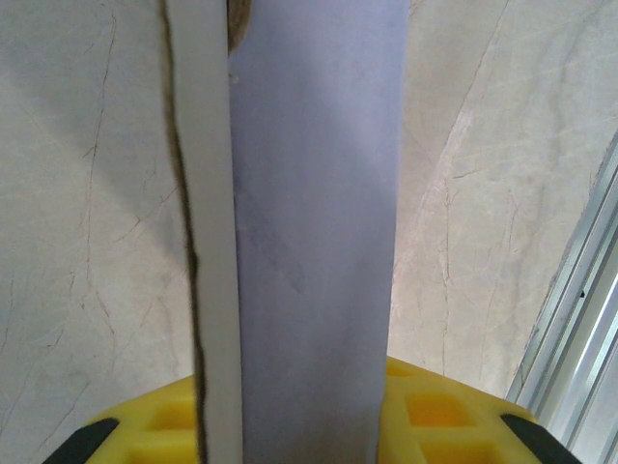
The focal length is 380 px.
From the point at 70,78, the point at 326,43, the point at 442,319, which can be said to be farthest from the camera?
the point at 442,319

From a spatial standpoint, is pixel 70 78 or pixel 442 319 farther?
pixel 442 319

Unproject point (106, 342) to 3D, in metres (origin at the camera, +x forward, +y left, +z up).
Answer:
(0.185, 0.097, -0.054)

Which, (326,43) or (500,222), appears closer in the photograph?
(326,43)

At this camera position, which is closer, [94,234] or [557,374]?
[94,234]

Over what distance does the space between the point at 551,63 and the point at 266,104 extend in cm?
21.9

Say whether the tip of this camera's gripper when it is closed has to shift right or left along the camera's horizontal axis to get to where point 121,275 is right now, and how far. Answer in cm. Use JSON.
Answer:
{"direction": "left", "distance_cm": 8.9}

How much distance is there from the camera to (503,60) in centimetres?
20.2

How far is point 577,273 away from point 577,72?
0.114 meters

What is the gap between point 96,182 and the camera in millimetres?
178

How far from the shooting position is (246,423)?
0.065 m

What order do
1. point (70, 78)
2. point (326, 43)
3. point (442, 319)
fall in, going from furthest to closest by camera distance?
point (442, 319)
point (70, 78)
point (326, 43)

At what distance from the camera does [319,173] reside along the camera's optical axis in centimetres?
5.9

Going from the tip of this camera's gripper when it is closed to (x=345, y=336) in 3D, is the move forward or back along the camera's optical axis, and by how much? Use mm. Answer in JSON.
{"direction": "back", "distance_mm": 29}

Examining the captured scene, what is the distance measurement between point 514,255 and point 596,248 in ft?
0.180

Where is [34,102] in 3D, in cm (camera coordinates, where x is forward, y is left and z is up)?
(17.2, 12.4, 6.0)

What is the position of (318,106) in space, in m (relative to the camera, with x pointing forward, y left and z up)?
(0.057, -0.002, 0.019)

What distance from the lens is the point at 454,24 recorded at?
197mm

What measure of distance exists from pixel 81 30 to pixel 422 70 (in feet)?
0.544

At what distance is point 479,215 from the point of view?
207 millimetres

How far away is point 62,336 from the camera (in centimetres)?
18.2

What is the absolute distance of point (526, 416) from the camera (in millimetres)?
64

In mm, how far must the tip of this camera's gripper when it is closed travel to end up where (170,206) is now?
122

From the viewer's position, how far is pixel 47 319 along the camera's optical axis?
18.0cm

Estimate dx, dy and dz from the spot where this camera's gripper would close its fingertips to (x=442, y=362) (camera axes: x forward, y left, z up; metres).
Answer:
(0.118, -0.077, -0.037)

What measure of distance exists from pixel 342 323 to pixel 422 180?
0.508 ft

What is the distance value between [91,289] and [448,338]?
0.616ft
